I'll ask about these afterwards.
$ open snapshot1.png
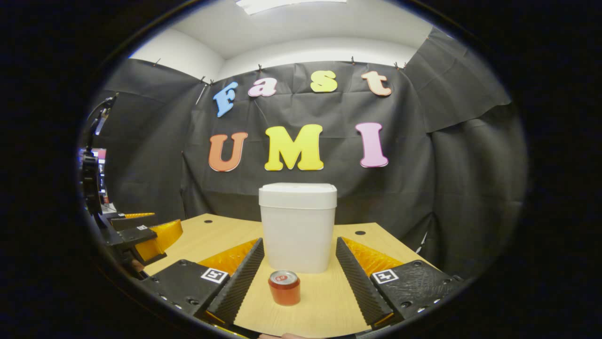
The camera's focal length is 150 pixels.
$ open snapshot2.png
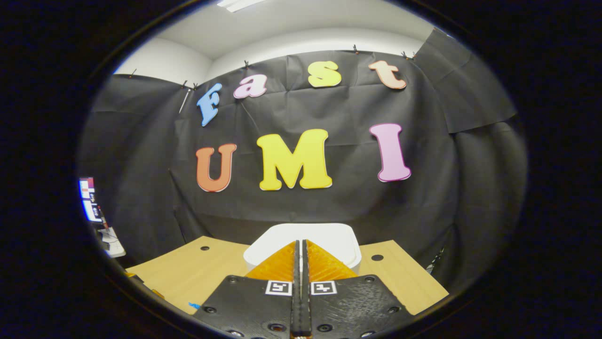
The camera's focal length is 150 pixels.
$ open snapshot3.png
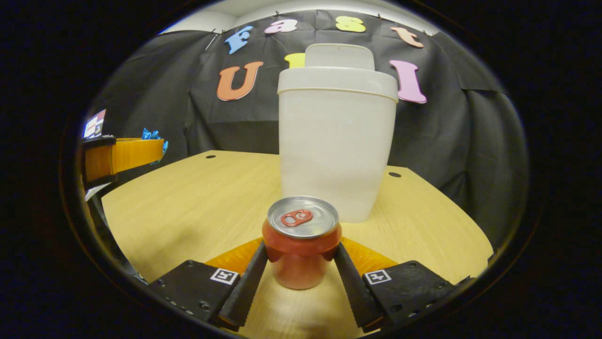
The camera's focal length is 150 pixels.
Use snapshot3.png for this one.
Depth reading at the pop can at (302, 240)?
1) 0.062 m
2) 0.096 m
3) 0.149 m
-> 2)
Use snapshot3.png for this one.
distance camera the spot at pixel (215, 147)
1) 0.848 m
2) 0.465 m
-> 1)
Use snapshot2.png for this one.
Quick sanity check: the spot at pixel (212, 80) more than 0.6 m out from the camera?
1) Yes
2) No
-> 1)
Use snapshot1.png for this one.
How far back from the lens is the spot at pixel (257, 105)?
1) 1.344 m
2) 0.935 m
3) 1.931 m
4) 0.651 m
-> 2)
